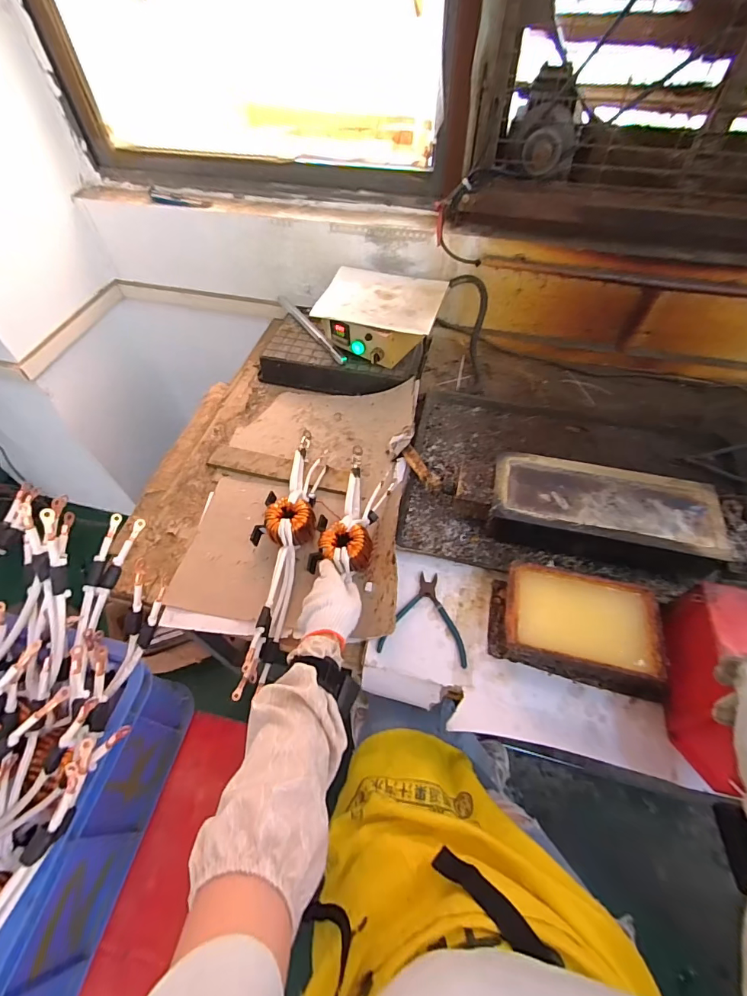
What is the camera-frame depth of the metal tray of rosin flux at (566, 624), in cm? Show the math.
Edge pixels: (489, 608), (663, 649)
Physical size across the view ~ 25.4 cm
Size in the image = sqrt((663 - 489)**2 + (649 - 608)**2) = 179 px
Focal length ~ 420 px
Distance = focal length * physical size / size in the image = 420 * 25.4 / 179 = 59.6 cm
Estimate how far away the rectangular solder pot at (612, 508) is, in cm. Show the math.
Edge pixels: (493, 492), (728, 536)
Physical size across the view ~ 39.6 cm
Size in the image = sqrt((728 - 493)**2 + (536 - 492)**2) = 239 px
Distance = focal length * physical size / size in the image = 420 * 39.6 / 239 = 69.6 cm
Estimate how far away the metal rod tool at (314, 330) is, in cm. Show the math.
Edge pixels: (279, 298), (344, 363)
Physical size across the view ~ 22.0 cm
Size in the image = sqrt((344 - 279)**2 + (363 - 298)**2) = 92 px
Distance = focal length * physical size / size in the image = 420 * 22.0 / 92 = 100.4 cm
